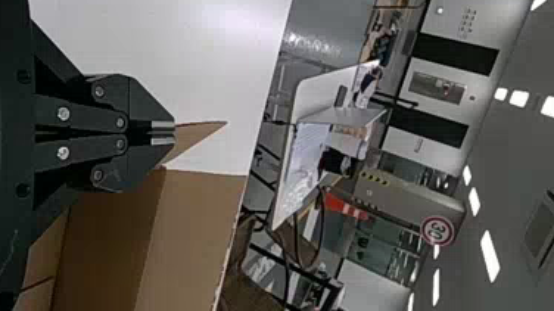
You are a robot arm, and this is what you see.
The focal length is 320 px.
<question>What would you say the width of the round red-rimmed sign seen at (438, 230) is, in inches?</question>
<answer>17.3 in.</answer>
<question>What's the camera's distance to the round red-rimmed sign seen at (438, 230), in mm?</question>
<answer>4584 mm.</answer>
